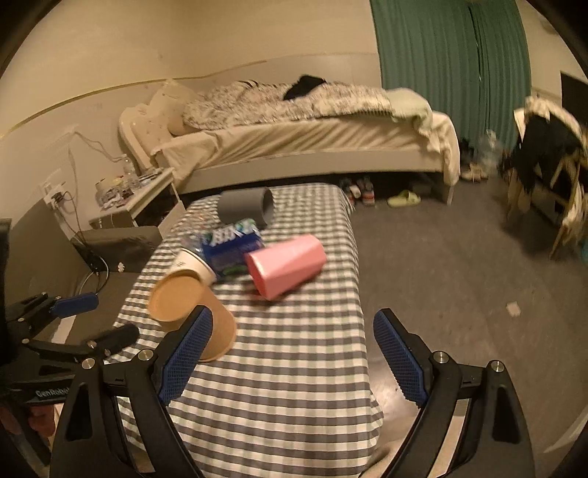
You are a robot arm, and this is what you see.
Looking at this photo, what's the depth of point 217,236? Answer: Around 12.7 inches.
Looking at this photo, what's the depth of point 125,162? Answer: Around 33.7 inches.
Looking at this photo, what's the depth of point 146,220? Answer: Around 44.0 inches.
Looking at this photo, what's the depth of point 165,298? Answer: Around 8.7 inches.
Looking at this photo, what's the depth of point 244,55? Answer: Around 73.6 inches.
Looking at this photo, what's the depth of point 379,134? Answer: Around 43.0 inches.
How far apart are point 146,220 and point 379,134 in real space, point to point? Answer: Around 56.1 inches.
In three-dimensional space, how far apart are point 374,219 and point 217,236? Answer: Around 44.9 inches.
